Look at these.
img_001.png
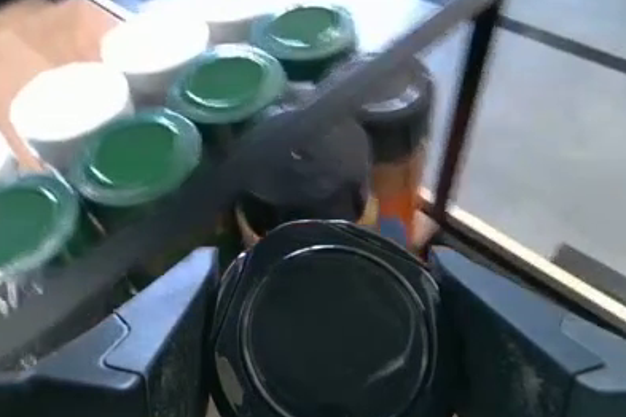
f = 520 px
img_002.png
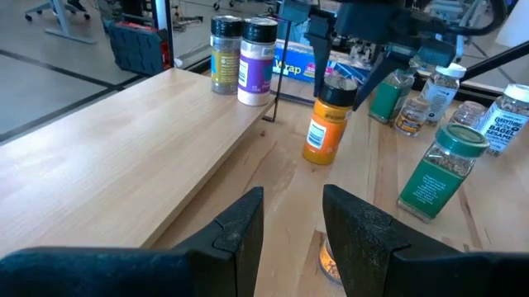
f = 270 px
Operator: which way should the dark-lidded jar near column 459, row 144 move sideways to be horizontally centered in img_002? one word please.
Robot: left
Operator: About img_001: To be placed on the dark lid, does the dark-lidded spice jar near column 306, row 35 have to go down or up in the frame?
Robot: down
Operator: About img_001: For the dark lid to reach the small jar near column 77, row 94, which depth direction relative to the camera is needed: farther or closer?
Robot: farther
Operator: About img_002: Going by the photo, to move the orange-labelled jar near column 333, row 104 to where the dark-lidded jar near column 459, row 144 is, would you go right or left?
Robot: right
